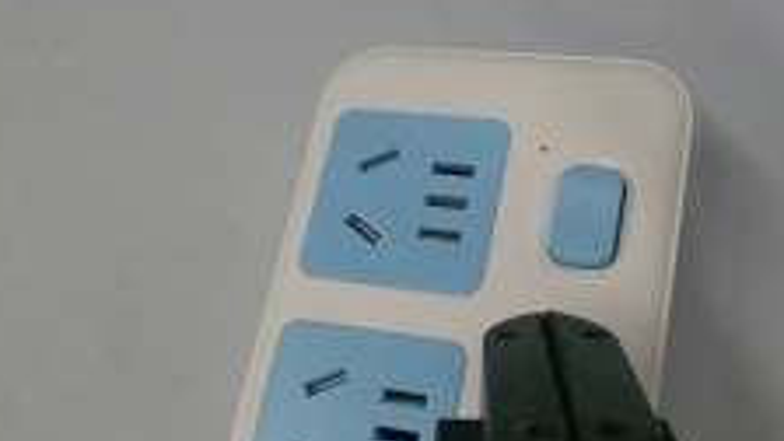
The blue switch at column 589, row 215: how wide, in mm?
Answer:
12 mm
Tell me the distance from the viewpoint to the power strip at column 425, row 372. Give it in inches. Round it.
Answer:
5 in
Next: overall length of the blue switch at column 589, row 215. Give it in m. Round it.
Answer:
0.02 m
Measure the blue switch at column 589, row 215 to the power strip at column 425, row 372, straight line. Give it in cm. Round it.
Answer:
4 cm
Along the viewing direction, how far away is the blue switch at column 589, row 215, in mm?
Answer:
128 mm
